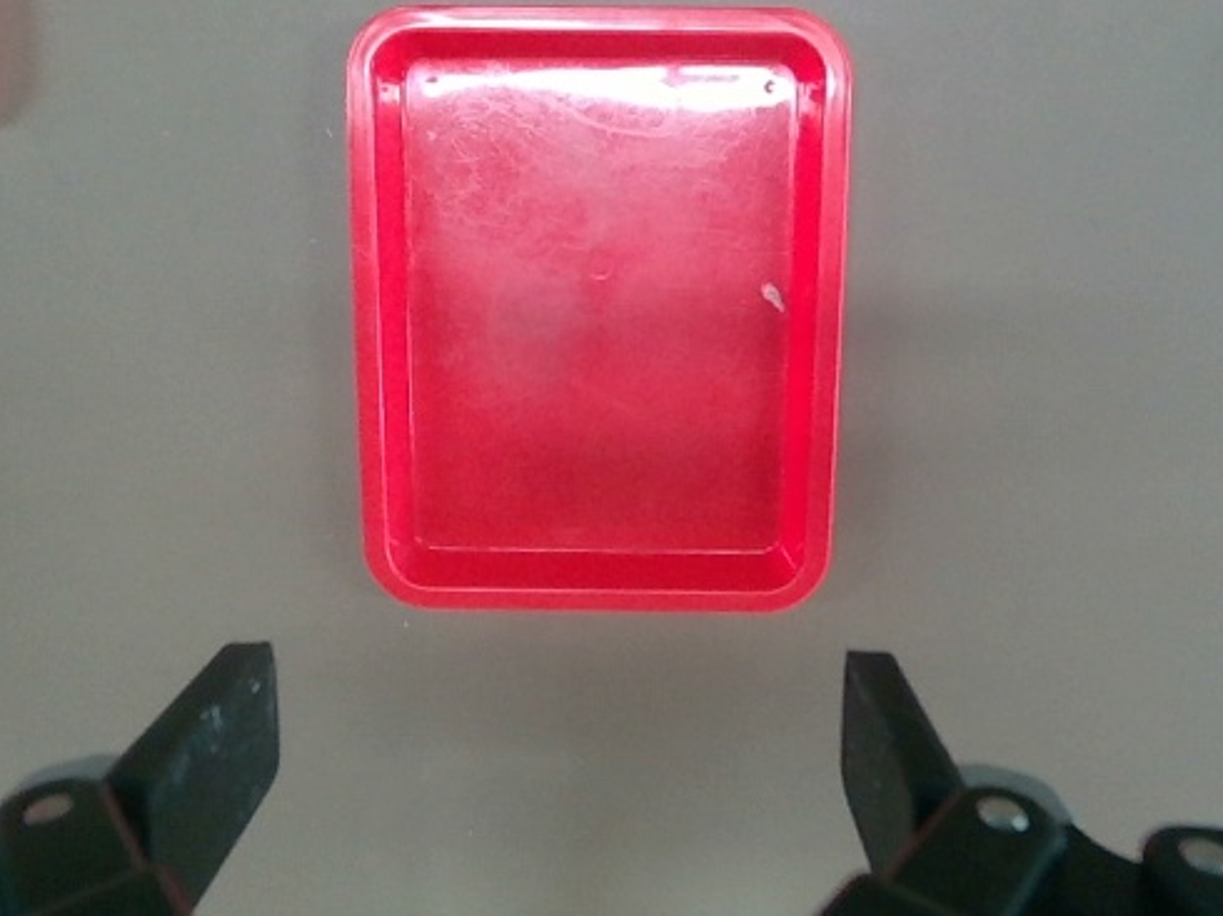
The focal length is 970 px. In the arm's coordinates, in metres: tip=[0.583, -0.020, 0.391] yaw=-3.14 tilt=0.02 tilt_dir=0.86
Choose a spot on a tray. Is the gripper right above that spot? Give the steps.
Tray: pixel (597, 193)
Spot straight below the gripper: (620, 332)
Error right in the image: about -0.012 m
Error up in the image: about 0.080 m
Image right, in the arm's axes = (cos(yaw), sin(yaw)) = (cos(-3.14), sin(-3.14)) = (-1.000, -0.002)
Image up, in the arm's axes = (-sin(yaw), cos(yaw)) = (0.002, -1.000)
Move = error right * image right + error up * image up = -0.012 * (-1.000, -0.002) + 0.080 * (0.002, -1.000) = (0.012, -0.080) m
Goal = tip + move = (0.583, -0.020) + (0.012, -0.080) = (0.595, -0.100) m
Length of the move = sqrt(0.012^2 + (-0.080)^2) = 0.081 m
Lined up (within 0.02 m)? 0.081 >= 0.02, so no
